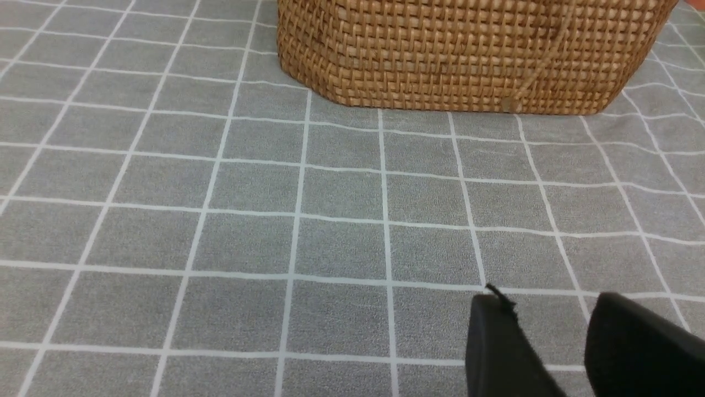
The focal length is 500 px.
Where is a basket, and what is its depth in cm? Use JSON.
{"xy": [468, 54], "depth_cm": 30.3}
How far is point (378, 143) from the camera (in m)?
0.30
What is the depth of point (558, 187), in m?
0.29
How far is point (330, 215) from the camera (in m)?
0.26
